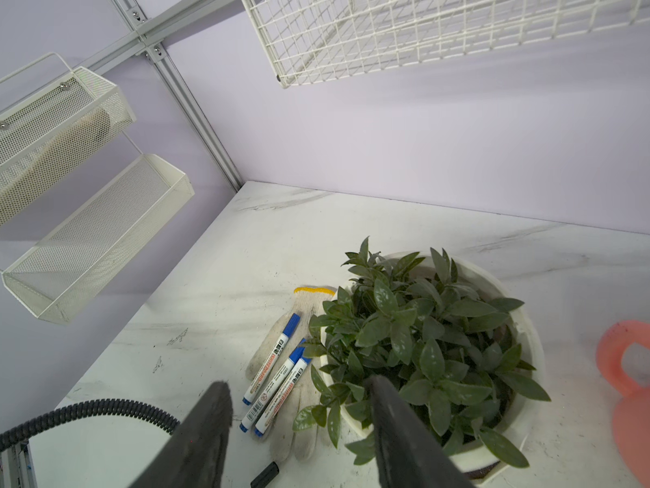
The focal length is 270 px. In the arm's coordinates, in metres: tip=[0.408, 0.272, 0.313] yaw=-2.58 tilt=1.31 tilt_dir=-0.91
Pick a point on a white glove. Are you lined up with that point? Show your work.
White glove: at (291, 440)
Going straight down, the gripper lands at: (367, 463)
Offset right in the image ≈ -0.120 m
Offset up in the image ≈ 0.055 m
Image right, in the arm's axes = (cos(yaw), sin(yaw)) = (cos(-2.58), sin(-2.58)) = (-0.846, -0.533)
Image up, in the arm's axes = (-sin(yaw), cos(yaw)) = (0.533, -0.846)
Move = offset right × image right + offset up × image up = -0.120 × (-0.846, -0.533) + 0.055 × (0.533, -0.846) = (0.131, 0.017) m
Goal = tip + move = (0.408, 0.272) + (0.131, 0.017) = (0.539, 0.289) m
Distance to move = √(0.131² + 0.017²) = 0.132 m
Lined up (within 0.02 m)? 0.132 ≥ 0.02, so no
